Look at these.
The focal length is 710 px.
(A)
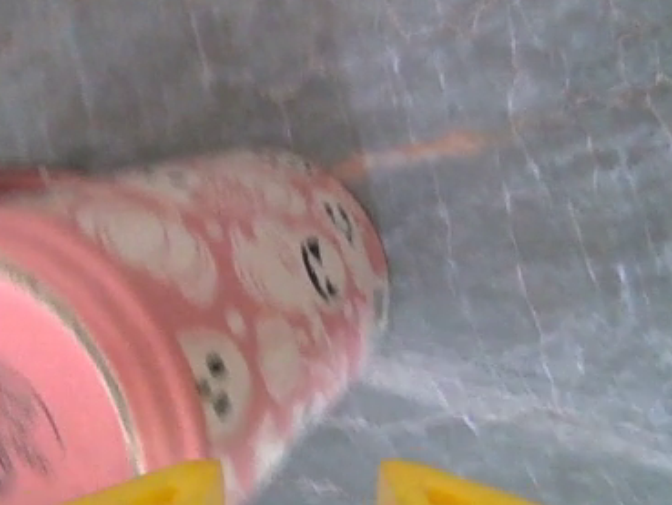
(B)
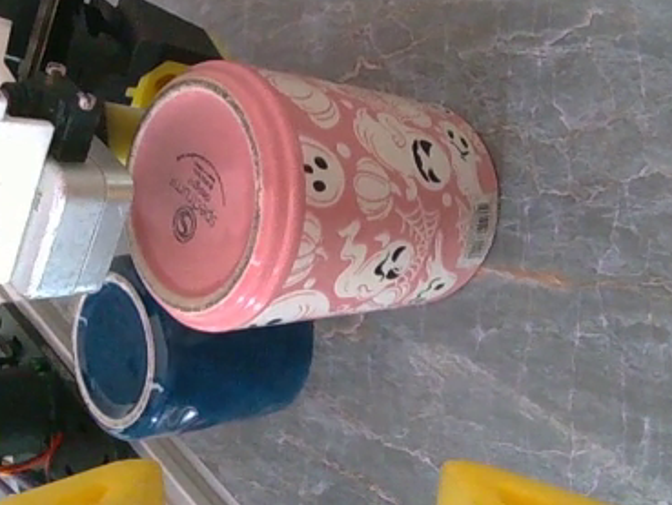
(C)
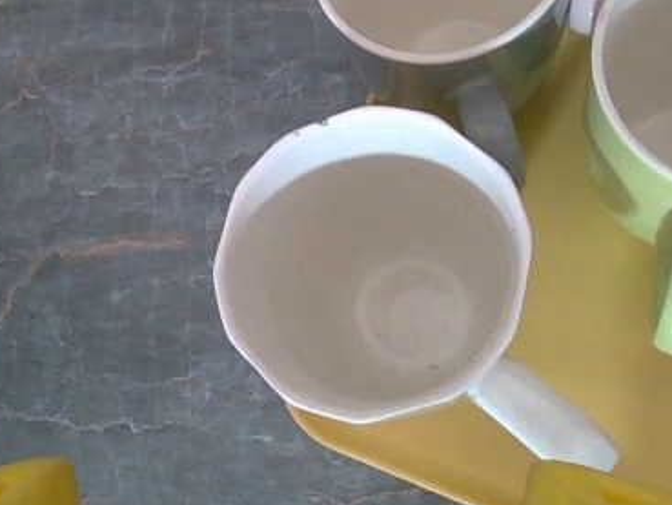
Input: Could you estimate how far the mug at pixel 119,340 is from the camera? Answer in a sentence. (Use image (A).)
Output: The camera is 11.8cm from the mug at pixel 119,340.
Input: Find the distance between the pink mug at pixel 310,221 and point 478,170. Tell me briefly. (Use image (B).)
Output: About 9.1cm, straight-line.
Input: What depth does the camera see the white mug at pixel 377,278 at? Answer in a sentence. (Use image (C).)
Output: That's 28.7cm.
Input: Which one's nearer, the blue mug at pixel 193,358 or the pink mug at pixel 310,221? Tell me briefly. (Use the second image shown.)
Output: Looks like the pink mug.
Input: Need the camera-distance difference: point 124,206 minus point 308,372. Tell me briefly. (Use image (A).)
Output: Close to -2.3cm.
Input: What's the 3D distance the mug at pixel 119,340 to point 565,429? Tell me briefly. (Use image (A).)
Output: Around 14.6cm.
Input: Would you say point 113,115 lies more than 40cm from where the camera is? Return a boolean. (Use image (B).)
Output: False
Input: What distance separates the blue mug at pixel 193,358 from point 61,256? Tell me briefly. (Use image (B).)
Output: roughly 11.6cm
